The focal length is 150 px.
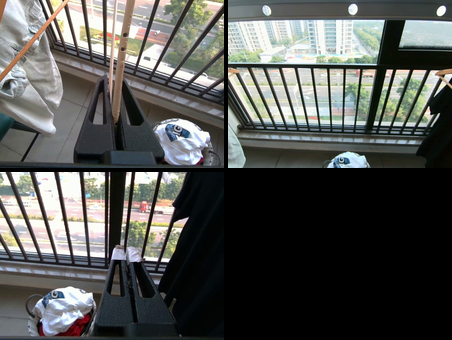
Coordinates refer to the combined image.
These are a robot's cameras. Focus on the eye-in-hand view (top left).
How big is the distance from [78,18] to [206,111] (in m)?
1.155

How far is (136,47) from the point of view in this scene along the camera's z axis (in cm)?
105.8

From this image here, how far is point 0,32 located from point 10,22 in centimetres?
4.3

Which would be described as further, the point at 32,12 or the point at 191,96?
the point at 191,96

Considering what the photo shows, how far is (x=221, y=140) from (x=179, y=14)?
3.975 feet

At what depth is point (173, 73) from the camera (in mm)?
1102

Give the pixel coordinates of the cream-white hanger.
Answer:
(120, 58)

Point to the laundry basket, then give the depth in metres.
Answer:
(208, 149), 1.046 metres

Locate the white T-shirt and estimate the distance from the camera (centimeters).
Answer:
(181, 142), 94.7 centimeters

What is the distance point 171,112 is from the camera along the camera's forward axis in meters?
1.486

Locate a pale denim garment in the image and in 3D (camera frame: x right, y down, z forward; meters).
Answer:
[6, 58], at (-0.312, -0.075, 0.421)

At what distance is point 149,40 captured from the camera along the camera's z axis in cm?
95.7

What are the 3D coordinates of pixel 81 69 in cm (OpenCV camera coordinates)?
(-27.6, -12.9, 135.4)

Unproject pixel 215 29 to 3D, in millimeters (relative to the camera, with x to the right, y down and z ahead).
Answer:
(481, -255, 759)

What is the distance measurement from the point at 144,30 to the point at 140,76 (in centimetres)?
43.9

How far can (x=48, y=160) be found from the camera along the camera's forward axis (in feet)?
4.146

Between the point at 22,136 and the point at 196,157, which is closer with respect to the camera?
the point at 196,157

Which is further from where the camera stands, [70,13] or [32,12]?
[70,13]

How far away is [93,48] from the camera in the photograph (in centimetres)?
125.4

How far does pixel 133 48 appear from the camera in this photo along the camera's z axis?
107.7 centimetres

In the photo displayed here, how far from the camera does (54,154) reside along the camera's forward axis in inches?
50.95
